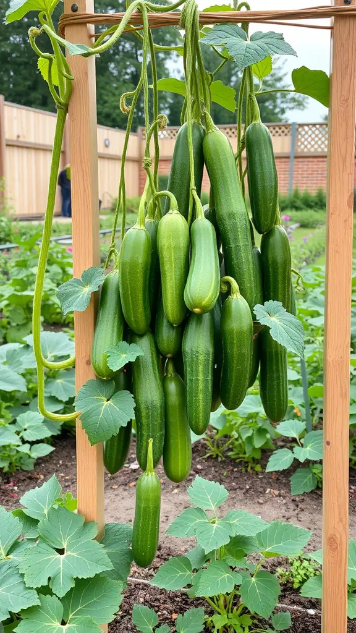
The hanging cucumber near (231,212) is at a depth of 150 centimetres.
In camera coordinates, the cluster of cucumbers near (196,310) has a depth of 142 centimetres.
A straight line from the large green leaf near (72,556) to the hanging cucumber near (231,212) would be 68 centimetres long.
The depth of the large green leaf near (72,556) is 157 centimetres.
